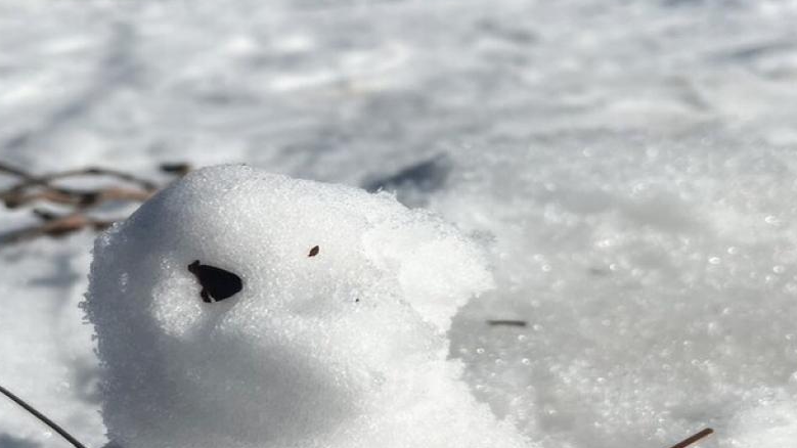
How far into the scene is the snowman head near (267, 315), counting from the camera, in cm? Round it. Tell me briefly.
The snowman head near (267, 315) lies at roughly 39 centimeters from the camera.

